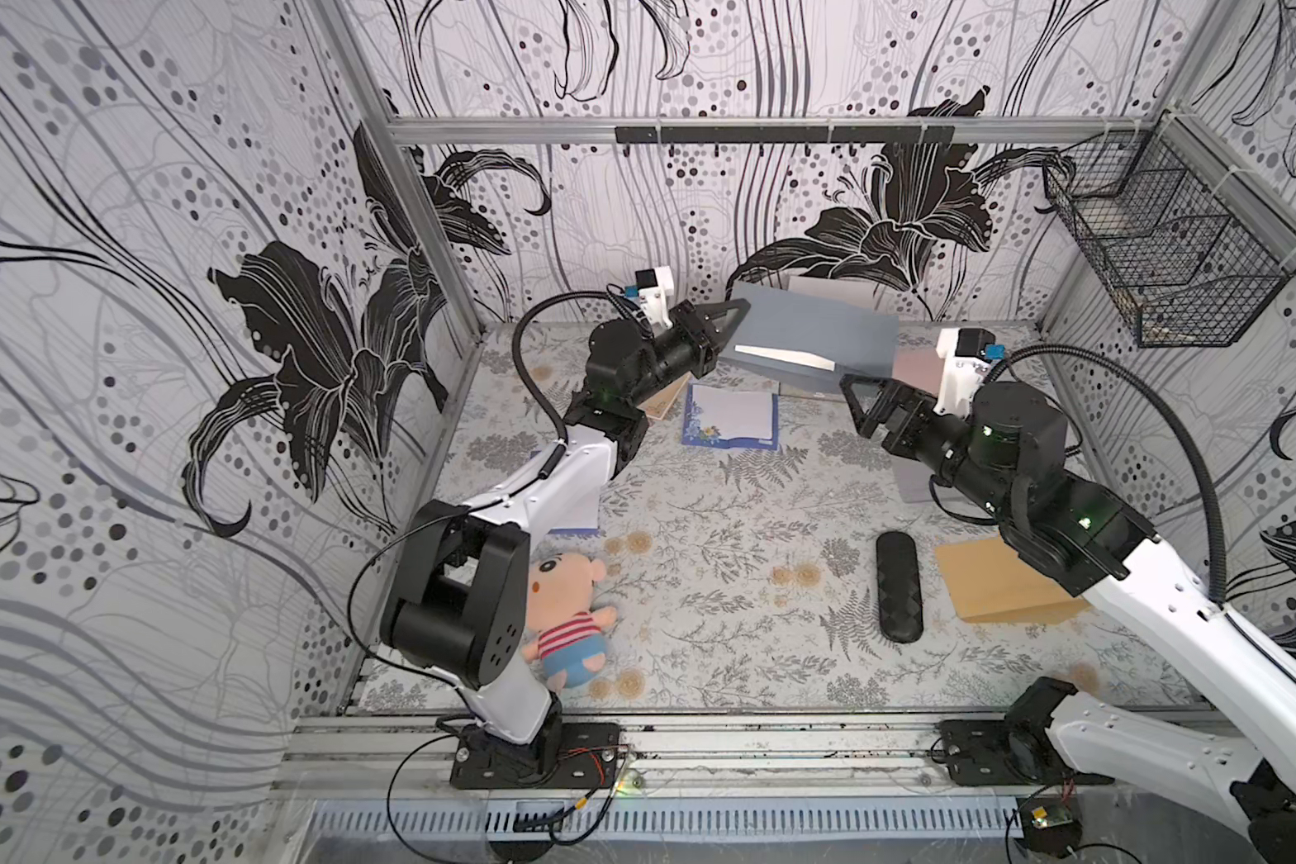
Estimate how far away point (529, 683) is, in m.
0.620
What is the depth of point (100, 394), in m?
0.532
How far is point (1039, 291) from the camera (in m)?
1.216
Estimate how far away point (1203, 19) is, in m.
0.828
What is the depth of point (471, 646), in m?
0.455
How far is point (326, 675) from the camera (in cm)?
84.2
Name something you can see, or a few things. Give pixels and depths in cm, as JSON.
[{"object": "black remote control", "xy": [896, 550], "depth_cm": 90.7}, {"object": "pig plush toy", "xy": [567, 646], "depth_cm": 78.1}, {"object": "white slotted cable duct", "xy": [322, 814], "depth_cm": 72.1}, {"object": "black wire basket", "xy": [1168, 230], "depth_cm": 91.2}]
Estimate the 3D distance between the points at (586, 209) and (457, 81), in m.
0.270
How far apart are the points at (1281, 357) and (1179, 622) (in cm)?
51.7
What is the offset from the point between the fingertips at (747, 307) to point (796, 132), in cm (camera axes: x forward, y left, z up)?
16.1, -8.1, 29.2
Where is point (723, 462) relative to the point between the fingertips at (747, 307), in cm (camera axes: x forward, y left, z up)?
25.3, 3.4, -23.3
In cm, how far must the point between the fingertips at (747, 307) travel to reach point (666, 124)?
36.4
